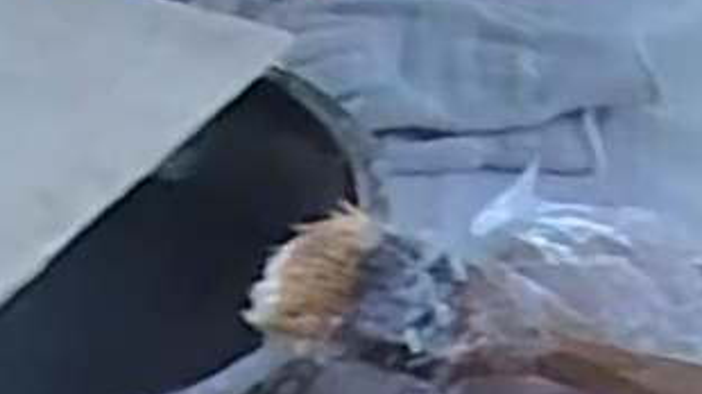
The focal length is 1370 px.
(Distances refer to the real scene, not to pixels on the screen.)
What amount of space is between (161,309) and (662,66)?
0.278m

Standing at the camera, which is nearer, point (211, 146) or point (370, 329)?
point (370, 329)

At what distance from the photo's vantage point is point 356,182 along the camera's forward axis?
1.564ft

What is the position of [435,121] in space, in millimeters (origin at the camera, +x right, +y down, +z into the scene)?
(38, -34, 617)

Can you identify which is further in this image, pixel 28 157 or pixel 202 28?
pixel 202 28

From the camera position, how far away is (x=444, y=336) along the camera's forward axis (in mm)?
392

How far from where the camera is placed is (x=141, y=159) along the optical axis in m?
0.464

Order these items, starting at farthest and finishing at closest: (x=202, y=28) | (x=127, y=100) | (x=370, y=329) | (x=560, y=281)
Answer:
(x=202, y=28)
(x=127, y=100)
(x=560, y=281)
(x=370, y=329)

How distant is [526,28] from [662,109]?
82 millimetres

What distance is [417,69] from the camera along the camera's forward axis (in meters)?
0.624

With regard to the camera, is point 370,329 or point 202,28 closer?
point 370,329

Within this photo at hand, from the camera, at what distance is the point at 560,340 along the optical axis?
1.300 ft

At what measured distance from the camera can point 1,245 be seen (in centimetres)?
43.1

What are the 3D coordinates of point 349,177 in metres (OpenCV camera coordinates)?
(0.000, -0.007, 0.484)

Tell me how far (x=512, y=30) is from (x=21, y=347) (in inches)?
10.81

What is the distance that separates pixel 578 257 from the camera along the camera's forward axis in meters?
0.462

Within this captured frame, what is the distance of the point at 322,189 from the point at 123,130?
0.075 metres

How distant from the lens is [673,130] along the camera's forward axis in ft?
2.090

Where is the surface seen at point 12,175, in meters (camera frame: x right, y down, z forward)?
(-0.114, -0.007, 0.464)

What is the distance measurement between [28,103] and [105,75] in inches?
1.24

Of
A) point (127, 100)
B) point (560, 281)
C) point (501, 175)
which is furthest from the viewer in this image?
point (501, 175)

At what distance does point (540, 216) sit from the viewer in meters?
0.505

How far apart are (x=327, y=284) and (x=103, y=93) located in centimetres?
14.4
